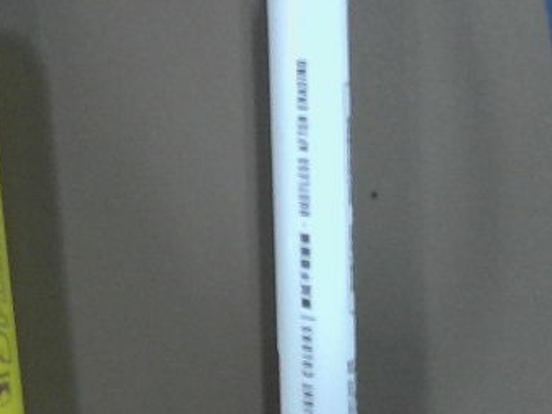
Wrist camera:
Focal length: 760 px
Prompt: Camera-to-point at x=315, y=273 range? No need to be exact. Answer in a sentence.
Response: Along the camera's viewing axis, the point at x=315, y=273 is 14 cm out.

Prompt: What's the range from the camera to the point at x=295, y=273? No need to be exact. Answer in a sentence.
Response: The z-distance from the camera to the point at x=295, y=273 is 14 cm.

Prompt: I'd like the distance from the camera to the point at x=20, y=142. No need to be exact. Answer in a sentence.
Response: The range from the camera to the point at x=20, y=142 is 16 cm.

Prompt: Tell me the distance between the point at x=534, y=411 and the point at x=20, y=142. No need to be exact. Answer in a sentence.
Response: The point at x=534, y=411 and the point at x=20, y=142 sit about 12 cm from each other.

